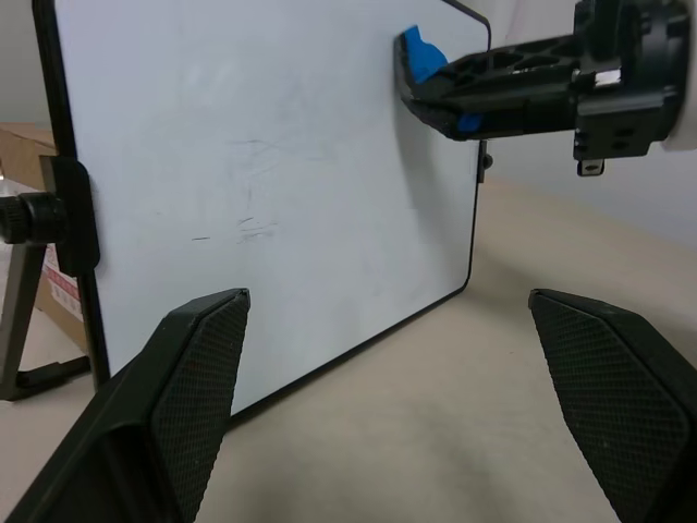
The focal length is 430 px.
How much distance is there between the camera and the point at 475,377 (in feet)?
0.801

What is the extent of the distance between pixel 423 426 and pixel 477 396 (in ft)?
0.141

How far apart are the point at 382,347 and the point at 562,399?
6.82 inches

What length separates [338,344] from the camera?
230mm

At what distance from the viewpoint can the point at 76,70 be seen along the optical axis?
0.378 feet

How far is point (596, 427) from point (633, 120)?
0.468 feet

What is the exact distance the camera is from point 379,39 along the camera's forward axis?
0.209 m

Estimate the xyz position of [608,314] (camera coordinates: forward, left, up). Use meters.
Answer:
(0.078, -0.047, -0.009)

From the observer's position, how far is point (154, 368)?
0.064m

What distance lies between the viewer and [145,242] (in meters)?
0.138

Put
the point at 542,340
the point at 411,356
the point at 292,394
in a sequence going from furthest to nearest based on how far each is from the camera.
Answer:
the point at 411,356 → the point at 292,394 → the point at 542,340

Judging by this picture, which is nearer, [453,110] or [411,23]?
[453,110]

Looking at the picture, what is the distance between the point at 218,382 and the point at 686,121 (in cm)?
19.4

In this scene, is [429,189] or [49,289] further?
[429,189]

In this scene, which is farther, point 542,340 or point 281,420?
point 281,420

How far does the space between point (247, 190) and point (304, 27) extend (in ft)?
0.232

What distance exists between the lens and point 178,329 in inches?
2.90

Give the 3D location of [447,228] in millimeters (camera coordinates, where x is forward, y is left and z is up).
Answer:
(304, -70, 25)

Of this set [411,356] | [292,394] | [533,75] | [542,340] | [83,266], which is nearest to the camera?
[542,340]

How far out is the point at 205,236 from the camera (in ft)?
0.508

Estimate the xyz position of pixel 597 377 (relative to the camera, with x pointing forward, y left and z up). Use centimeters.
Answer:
(7.7, -4.5, -2.1)

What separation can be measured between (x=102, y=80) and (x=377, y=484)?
171 millimetres

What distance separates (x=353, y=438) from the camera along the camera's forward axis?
7.59 inches
